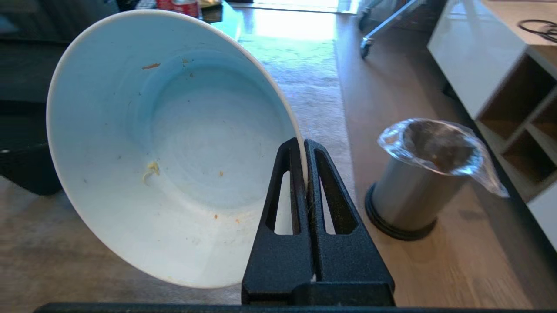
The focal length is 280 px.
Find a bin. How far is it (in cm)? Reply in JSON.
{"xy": [417, 191], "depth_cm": 73.3}
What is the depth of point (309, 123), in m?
1.222
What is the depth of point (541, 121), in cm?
83.2
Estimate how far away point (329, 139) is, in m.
1.159
